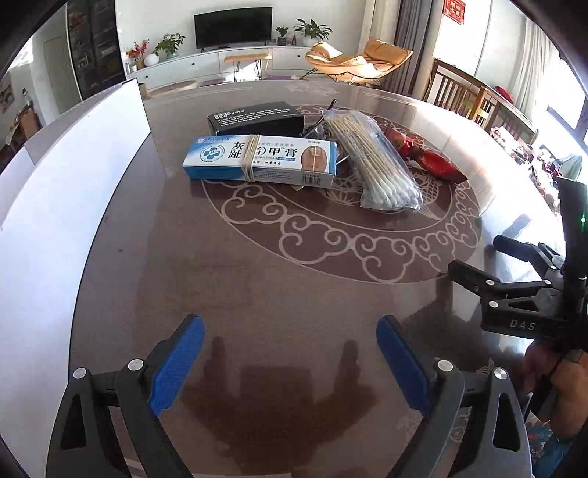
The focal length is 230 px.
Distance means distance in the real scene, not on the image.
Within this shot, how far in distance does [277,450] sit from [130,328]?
0.123 metres

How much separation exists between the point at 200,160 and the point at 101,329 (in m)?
0.164

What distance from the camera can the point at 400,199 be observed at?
0.172 meters

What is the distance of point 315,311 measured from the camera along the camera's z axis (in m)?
0.140

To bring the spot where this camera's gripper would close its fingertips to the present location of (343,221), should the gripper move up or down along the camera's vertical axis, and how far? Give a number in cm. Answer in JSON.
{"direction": "up", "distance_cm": 6.2}

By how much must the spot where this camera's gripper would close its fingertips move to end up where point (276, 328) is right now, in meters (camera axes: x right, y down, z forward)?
(-0.007, 0.010, 0.003)

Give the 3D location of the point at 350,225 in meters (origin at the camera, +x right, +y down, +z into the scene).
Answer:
(0.050, -0.024, 0.180)

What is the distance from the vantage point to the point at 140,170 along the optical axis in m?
0.215

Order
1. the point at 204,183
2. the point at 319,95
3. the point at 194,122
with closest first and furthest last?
the point at 204,183 → the point at 194,122 → the point at 319,95

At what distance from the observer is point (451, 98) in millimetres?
1394

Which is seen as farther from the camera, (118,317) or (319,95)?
(319,95)

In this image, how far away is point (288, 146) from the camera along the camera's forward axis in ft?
0.597

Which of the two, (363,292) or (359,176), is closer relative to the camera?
(363,292)

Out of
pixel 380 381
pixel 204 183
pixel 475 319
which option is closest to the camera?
pixel 380 381

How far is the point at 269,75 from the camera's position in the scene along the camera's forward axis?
1988 mm

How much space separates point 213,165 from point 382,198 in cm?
14.5

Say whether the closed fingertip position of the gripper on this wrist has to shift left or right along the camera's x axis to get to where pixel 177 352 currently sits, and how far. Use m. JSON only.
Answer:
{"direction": "left", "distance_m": 0.046}

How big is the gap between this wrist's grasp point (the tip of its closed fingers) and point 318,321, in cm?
2.1

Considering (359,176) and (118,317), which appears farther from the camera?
(359,176)

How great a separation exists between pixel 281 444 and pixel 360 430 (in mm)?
47

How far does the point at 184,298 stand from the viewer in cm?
14.0

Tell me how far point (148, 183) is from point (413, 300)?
271 millimetres

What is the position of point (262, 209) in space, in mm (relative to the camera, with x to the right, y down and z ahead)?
(-22, -38, 184)

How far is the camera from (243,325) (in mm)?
133

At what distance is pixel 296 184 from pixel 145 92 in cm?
295.6

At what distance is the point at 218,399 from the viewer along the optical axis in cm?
10.8

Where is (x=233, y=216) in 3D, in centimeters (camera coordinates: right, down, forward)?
(-4.4, -3.1, 17.9)
